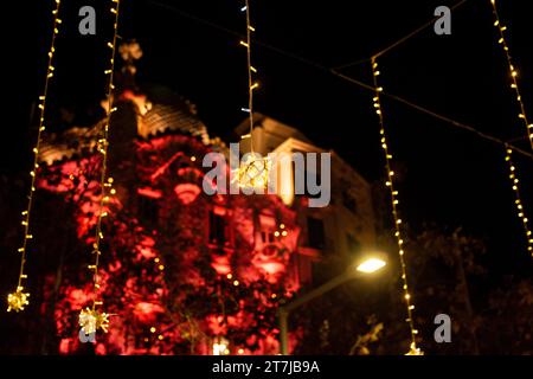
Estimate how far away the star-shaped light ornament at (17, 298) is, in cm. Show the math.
Edge pixels: (18, 285), (18, 312)
True span ~ 28.3 cm
Span in pixels = 312 - 285 = 27 px
Focal length ~ 570 px
Depth = focal length * true span / span in pixels = 570 * 28.3 / 27 = 597.4 cm
